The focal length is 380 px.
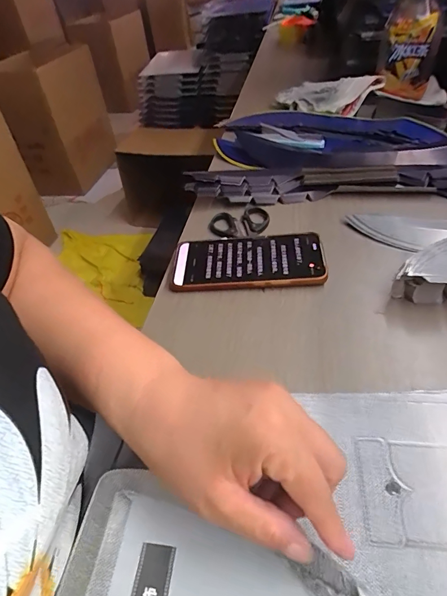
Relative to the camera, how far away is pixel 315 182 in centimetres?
51.4

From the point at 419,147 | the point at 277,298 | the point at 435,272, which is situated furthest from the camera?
the point at 419,147

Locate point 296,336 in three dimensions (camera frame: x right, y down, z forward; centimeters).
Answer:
(6.9, 3.6, 36.0)

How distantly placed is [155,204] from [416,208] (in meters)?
1.466

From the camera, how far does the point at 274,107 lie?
79.2 cm

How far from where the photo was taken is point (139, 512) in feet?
0.779

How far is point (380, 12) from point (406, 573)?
3.267 ft

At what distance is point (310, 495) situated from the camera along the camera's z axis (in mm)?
180

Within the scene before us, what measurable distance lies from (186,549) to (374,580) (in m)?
0.104

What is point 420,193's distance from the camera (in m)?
0.500

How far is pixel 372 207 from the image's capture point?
48.9 centimetres

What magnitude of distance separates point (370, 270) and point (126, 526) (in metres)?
0.322

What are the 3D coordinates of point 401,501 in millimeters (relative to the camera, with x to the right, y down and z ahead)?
(108, 123, 232)

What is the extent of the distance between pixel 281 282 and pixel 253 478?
23.0 cm

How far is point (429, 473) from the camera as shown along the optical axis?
0.242 metres

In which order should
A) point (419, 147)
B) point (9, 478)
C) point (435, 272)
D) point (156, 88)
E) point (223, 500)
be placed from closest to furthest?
1. point (9, 478)
2. point (223, 500)
3. point (435, 272)
4. point (419, 147)
5. point (156, 88)

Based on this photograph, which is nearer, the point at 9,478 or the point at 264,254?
the point at 9,478

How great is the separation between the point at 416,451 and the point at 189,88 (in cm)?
207.5

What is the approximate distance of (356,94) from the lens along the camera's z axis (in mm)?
716

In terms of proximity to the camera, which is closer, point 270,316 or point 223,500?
point 223,500

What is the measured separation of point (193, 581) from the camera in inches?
8.39

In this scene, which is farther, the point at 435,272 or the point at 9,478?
the point at 435,272

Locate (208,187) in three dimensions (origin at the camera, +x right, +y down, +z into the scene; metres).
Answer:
(-0.020, -0.149, 0.517)
